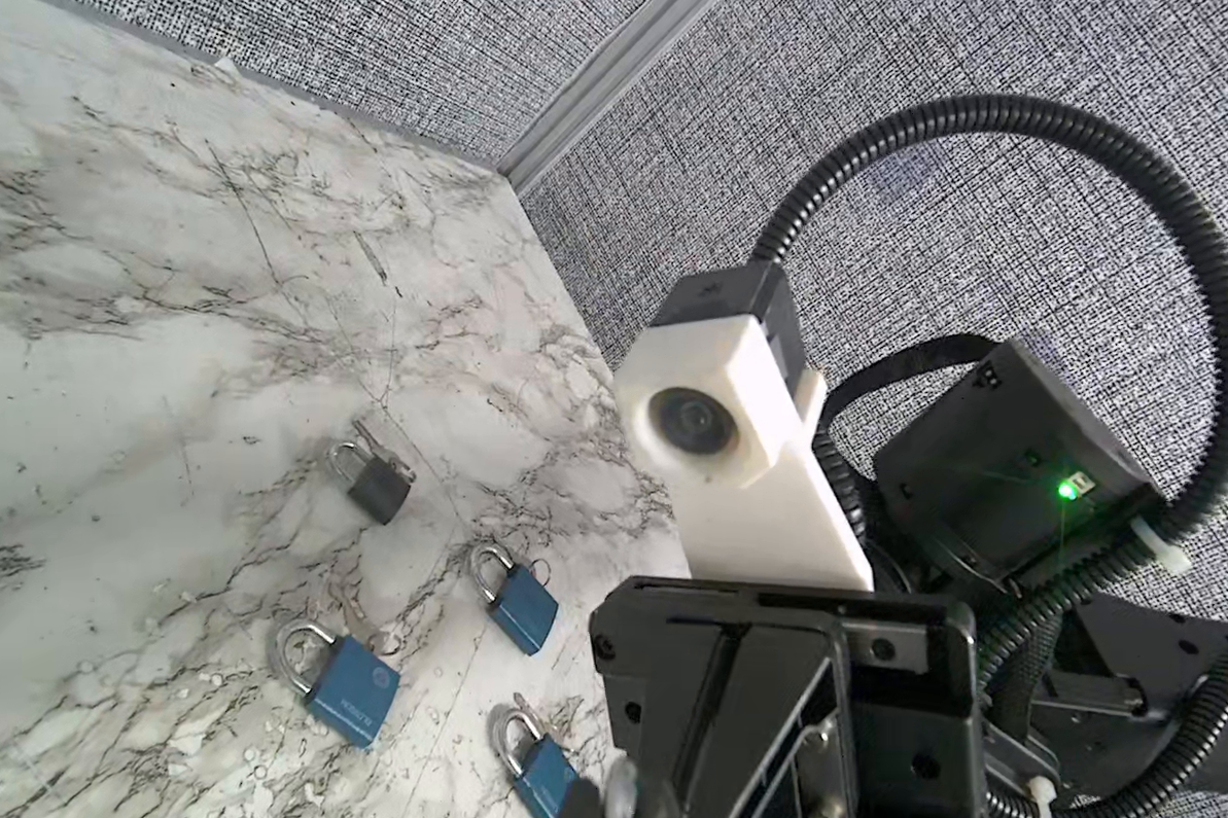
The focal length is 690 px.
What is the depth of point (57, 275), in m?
0.33
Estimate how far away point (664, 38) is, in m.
0.77
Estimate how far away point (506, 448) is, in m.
0.54
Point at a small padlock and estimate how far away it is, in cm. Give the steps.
Pixel: (379, 479)
Edge pixels: (336, 443), (402, 503)
Span in the image = √((402 − 336)² + (503 − 443)²) = 89 px
Physical span ≈ 5.2 cm
Distance from the camera = focal length × physical span / span in the image = 690 × 5.2 / 89 = 40.3 cm
